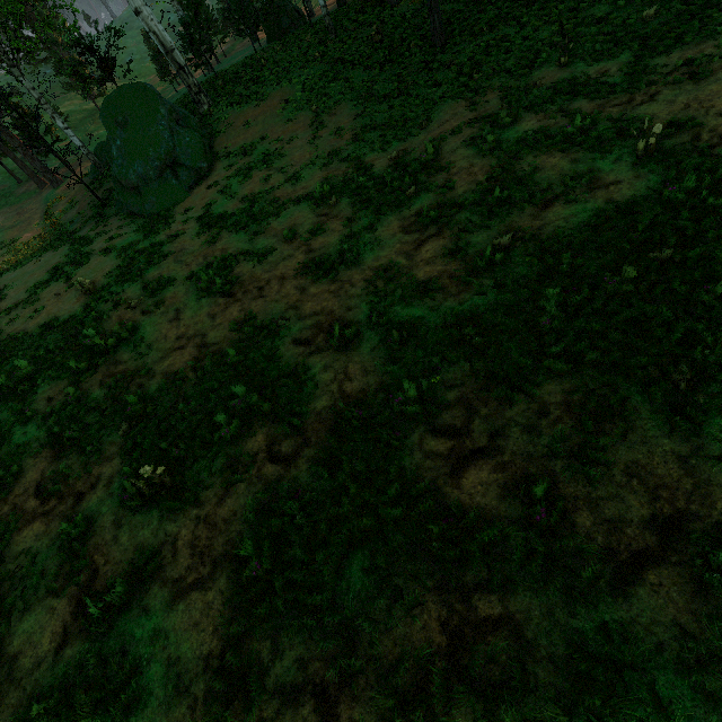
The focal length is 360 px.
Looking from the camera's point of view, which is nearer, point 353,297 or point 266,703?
point 266,703

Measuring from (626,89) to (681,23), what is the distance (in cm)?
429

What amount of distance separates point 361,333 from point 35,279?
745 inches

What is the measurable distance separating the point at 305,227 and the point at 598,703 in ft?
41.3

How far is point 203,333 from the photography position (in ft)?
34.3

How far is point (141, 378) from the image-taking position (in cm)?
991

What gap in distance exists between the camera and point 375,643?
430 centimetres

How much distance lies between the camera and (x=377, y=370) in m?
7.10

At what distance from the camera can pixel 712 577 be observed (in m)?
3.65

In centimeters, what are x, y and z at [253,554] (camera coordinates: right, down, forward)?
(-158, 283, 528)

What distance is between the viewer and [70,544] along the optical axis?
688 centimetres

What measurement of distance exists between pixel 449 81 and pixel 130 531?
18.8 meters

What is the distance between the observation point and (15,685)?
5414mm

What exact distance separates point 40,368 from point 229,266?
267 inches

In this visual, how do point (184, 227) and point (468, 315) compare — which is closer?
point (468, 315)

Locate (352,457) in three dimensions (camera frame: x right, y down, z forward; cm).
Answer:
(-14, 160, 599)

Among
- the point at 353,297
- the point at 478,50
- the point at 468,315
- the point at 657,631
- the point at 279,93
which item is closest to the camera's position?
the point at 657,631

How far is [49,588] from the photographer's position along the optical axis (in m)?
6.34

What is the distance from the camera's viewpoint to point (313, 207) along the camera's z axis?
12969mm

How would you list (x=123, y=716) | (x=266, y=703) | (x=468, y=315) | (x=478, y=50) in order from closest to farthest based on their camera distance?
(x=266, y=703)
(x=123, y=716)
(x=468, y=315)
(x=478, y=50)

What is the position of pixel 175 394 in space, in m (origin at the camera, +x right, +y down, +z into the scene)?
(-4.64, 0.83, 9.03)

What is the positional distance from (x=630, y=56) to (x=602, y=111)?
12.9 ft

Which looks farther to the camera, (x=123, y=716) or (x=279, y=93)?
(x=279, y=93)
